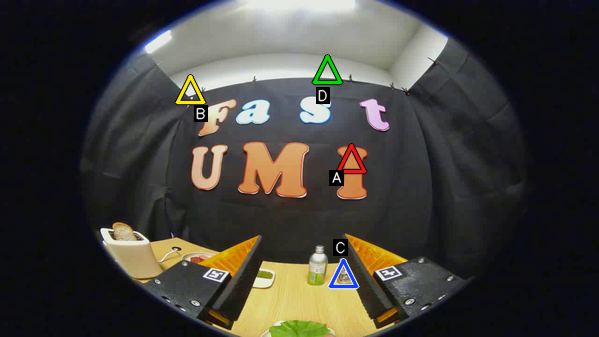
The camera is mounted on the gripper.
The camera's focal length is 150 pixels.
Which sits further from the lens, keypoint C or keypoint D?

keypoint D

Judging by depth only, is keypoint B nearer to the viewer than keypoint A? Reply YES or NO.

NO

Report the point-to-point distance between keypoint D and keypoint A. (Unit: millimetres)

1044

